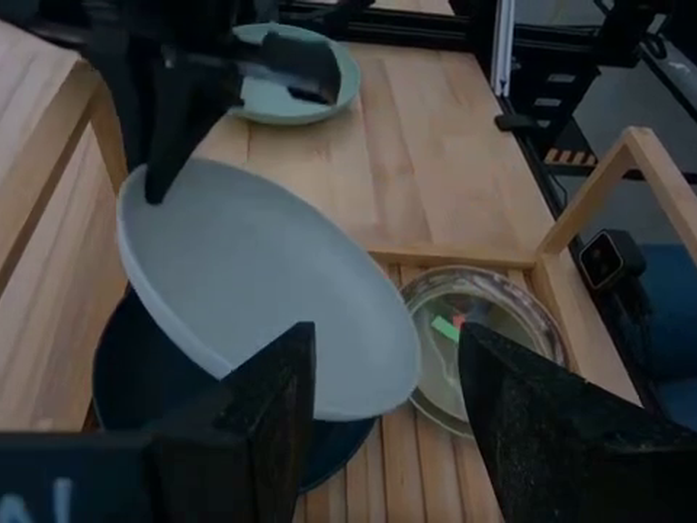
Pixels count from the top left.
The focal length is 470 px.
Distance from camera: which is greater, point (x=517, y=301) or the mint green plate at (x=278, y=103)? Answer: The mint green plate at (x=278, y=103).
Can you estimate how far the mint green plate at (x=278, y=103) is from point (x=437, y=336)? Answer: 34.4 cm.
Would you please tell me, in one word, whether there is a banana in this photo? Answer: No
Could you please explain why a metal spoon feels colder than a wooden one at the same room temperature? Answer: Metal conducts heat away from your hand faster than wood does, so it feels colder.
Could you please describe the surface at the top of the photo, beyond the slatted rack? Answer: It is a light-coloured wooden tabletop with visible grain.
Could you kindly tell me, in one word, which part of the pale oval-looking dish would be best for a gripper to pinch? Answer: Rim
